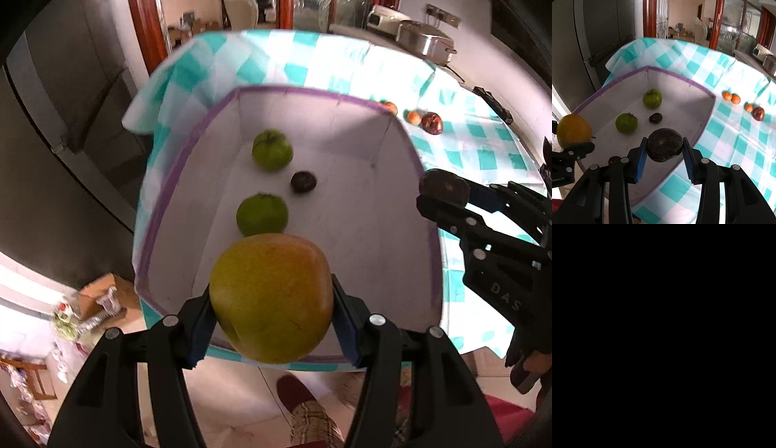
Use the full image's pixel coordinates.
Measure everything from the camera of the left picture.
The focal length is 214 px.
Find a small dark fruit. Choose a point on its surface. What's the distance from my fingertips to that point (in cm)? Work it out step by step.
Where the fingertips would meet: at (274, 281), depth: about 13.1 cm
Small dark fruit: at (302, 182), depth: about 28.8 cm
Forward = object depth - fingertip depth = 28.8 - 13.1 = 15.7 cm
Right of the fingertips: about 3.9 cm
Down from the fingertips: about -9.7 cm
Distance = sqrt(forward^2 + right^2 + down^2) = sqrt(15.7^2 + 3.9^2 + (-9.7)^2) = 18.9 cm
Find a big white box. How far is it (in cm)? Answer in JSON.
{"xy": [345, 145], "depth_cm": 33.0}
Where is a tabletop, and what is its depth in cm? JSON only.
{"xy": [362, 66], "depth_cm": 37.6}
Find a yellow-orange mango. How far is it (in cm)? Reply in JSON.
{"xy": [273, 296], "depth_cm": 6.7}
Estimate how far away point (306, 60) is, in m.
0.387
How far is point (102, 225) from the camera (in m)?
0.475
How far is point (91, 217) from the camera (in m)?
0.429
